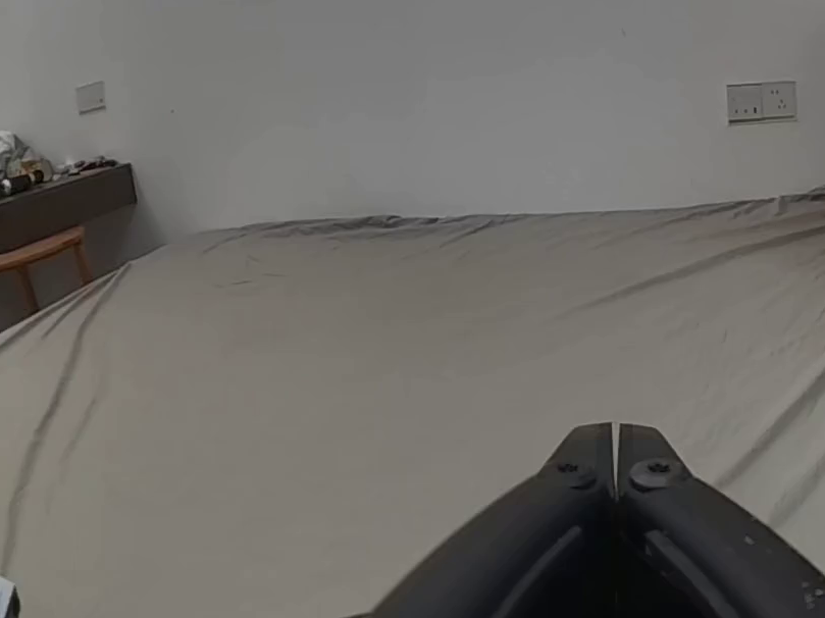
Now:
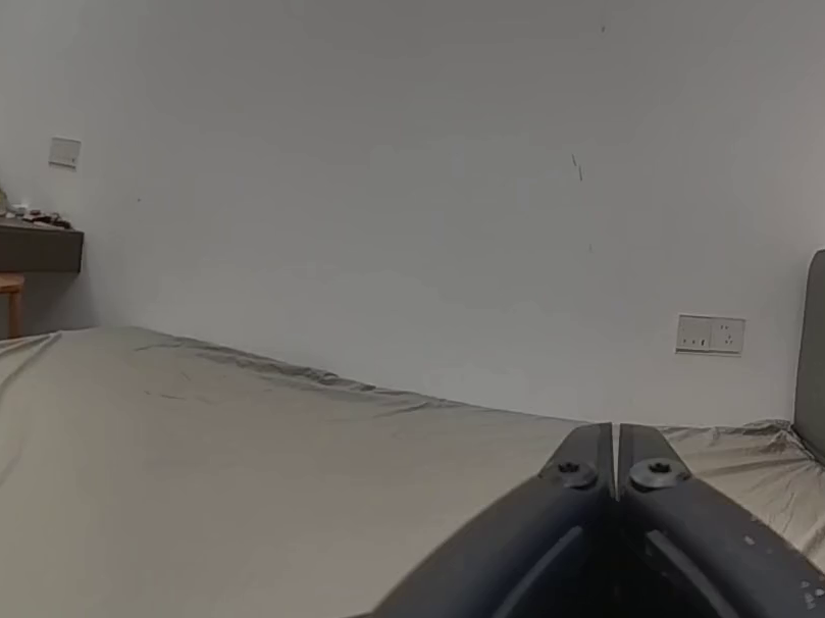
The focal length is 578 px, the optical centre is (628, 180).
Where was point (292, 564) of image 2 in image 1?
[368, 404]
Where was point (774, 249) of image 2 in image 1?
[814, 5]
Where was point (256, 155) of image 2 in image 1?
[272, 28]
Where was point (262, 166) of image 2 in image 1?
[280, 37]
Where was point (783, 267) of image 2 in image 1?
out of view
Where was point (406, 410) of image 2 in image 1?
[471, 233]
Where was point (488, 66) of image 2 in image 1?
out of view
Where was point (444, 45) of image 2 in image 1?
out of view
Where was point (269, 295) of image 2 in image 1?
[318, 158]
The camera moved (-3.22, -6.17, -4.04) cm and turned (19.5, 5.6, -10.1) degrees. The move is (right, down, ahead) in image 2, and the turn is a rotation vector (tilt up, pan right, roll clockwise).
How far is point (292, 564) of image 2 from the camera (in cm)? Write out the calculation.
Match in image 1: (368, 404)
Lens distortion: too large to triangulate
Depth ≈ 52.7 cm
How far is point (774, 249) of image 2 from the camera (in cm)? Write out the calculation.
Match in image 1: (814, 5)
Lens distortion: too large to triangulate
Depth ≈ 151.4 cm
